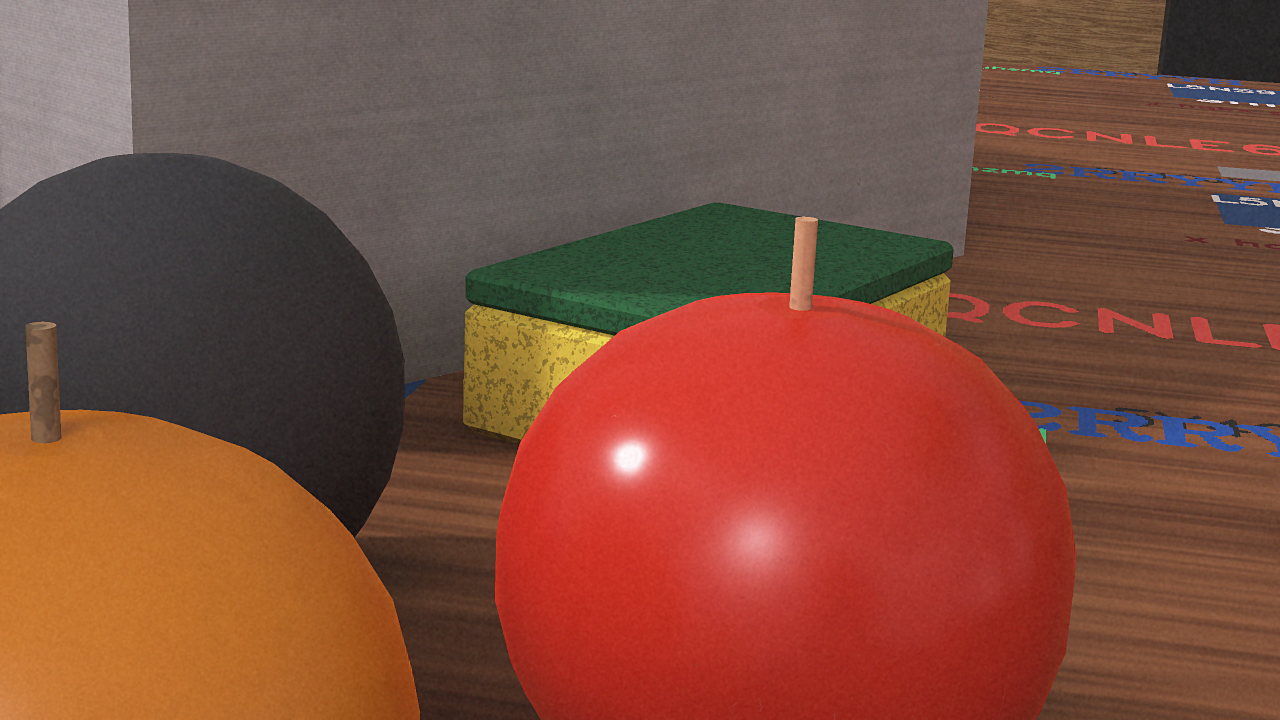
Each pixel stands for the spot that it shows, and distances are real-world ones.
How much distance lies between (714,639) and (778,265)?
181mm

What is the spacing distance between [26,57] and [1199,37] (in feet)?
9.431

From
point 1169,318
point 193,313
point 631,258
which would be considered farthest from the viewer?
point 1169,318

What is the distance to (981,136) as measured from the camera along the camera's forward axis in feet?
2.363

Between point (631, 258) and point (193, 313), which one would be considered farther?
point (631, 258)

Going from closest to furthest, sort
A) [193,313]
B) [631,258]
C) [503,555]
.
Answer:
[503,555] → [193,313] → [631,258]

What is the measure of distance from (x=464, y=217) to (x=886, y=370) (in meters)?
0.198

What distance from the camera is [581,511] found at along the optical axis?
0.634 feet

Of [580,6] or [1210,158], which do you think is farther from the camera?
[1210,158]

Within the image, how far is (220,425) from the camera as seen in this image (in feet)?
0.753

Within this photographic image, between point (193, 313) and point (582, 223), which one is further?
point (582, 223)

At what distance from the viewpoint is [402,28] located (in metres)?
0.358

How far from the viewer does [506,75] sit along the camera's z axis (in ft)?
1.246

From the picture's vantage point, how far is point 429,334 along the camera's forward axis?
0.381 meters

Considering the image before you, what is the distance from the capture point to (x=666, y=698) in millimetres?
188

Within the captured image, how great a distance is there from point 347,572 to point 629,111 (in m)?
0.257

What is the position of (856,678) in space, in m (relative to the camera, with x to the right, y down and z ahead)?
(0.022, 0.032, 0.184)

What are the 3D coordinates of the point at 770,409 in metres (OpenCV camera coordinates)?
(0.013, 0.005, 0.190)

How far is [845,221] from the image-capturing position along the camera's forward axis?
47.5 cm

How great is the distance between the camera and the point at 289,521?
0.527ft

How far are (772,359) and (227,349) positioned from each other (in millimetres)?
74

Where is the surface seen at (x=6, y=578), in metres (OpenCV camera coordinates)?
(-0.049, 0.017, 0.143)

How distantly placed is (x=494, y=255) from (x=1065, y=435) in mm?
123
